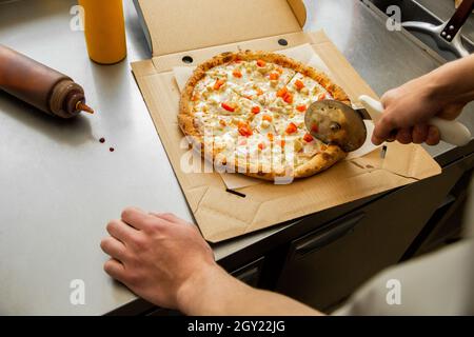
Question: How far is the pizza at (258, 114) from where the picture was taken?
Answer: The depth is 100.8 centimetres.

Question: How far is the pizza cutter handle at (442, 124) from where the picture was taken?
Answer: The depth is 91.0 centimetres.

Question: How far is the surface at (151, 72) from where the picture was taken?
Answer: The depth is 100.5 centimetres.

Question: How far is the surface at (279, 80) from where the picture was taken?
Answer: The depth is 104.9 centimetres.

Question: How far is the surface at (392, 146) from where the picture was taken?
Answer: The depth is 97.4 centimetres.

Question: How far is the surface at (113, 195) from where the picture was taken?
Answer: The depth is 87.1 centimetres.

